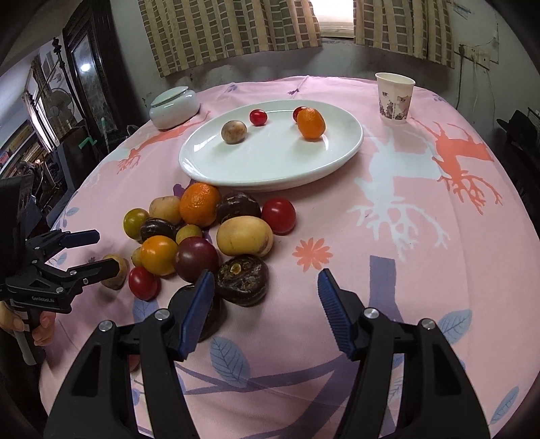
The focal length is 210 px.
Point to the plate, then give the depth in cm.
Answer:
[270, 168], 25.0 cm

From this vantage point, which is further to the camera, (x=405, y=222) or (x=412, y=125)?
(x=412, y=125)

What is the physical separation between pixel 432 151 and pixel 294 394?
0.331 meters

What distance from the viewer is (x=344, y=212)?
194mm

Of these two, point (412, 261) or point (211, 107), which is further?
point (211, 107)

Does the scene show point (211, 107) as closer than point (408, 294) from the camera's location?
No

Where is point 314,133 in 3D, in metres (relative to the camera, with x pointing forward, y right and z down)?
(0.270, 0.066, -0.122)

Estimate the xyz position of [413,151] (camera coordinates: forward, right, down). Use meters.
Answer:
(0.229, 0.208, -0.099)

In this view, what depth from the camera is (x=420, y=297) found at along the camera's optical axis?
124 millimetres

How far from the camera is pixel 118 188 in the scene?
0.319 metres

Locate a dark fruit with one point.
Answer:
(209,314)

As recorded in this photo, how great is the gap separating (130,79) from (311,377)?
176.0 cm

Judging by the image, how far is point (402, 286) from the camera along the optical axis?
0.442 ft

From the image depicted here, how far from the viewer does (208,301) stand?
0.343ft

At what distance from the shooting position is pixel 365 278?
149mm

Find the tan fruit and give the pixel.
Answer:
(121, 273)

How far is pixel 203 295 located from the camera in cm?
9.7

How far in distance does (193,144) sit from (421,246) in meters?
0.325

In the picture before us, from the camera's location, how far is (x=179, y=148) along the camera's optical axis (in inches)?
13.98

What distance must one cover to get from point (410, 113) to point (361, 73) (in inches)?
26.41
